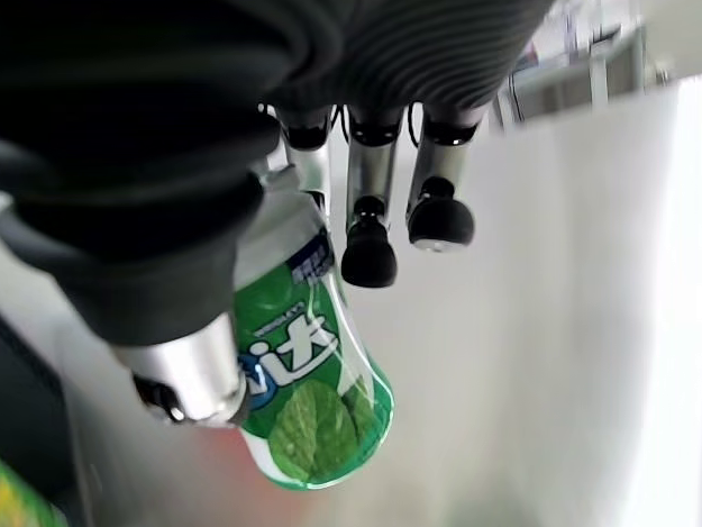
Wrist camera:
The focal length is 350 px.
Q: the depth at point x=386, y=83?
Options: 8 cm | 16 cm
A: 8 cm
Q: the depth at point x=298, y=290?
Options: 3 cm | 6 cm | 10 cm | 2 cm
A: 10 cm
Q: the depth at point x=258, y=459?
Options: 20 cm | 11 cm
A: 11 cm
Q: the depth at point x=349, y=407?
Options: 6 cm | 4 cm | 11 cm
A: 11 cm
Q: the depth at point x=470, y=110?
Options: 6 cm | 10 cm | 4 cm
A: 10 cm
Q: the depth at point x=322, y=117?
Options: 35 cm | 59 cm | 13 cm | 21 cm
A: 13 cm
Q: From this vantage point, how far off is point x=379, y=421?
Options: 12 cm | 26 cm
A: 12 cm
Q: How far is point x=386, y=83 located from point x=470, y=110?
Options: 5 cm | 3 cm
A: 3 cm
